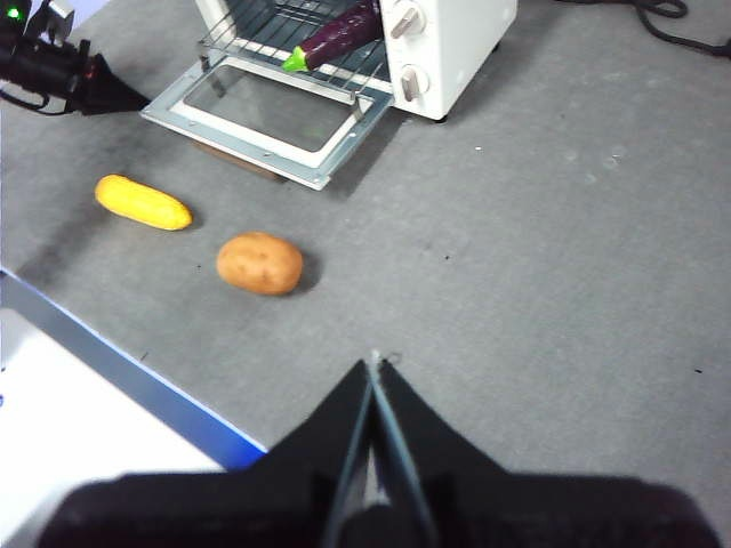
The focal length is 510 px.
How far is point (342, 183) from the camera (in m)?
0.62
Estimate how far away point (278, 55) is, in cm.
68.1
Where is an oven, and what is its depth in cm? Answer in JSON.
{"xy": [457, 47], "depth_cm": 56.0}
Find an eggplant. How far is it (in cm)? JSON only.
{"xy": [337, 32], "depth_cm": 58.2}
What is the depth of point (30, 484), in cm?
47.9
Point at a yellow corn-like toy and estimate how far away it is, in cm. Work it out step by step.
Location: (143, 202)
Edge pixels: (137, 221), (150, 188)
Size in the image = √((150 − 137)² + (221 − 188)²) = 35 px
Physical size ≈ 4.3 cm
Distance from the camera = focal length × physical size ÷ size in the image = 510 × 4.3 ÷ 35 = 62.7 cm
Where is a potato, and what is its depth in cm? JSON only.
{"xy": [259, 263], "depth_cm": 50.9}
